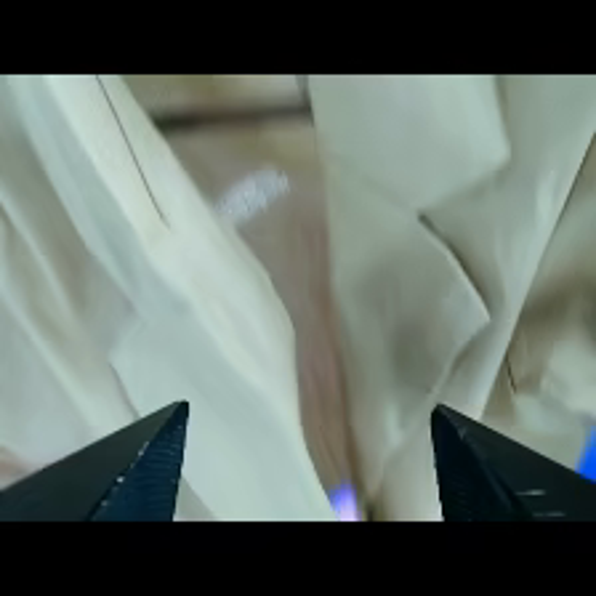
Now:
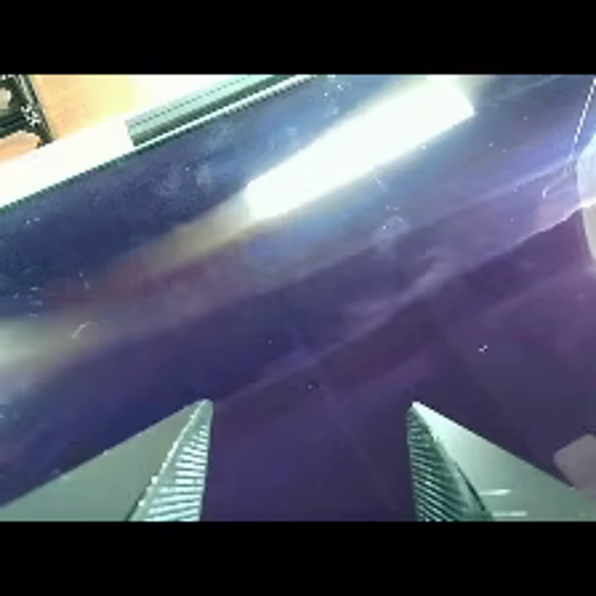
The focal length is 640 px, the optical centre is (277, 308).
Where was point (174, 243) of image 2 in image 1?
out of view
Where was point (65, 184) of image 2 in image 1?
out of view
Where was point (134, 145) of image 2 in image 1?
out of view
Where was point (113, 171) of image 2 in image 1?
out of view
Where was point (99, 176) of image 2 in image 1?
out of view
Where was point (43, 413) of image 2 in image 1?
out of view
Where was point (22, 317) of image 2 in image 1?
out of view
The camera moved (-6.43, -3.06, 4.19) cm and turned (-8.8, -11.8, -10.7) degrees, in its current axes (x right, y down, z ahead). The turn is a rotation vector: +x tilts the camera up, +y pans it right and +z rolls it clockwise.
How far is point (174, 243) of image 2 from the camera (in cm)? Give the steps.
In image 1: out of view, so can't triangulate
Depth ≈ 80.1 cm
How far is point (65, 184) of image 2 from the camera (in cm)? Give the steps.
In image 1: out of view, so can't triangulate
Depth ≈ 89.1 cm
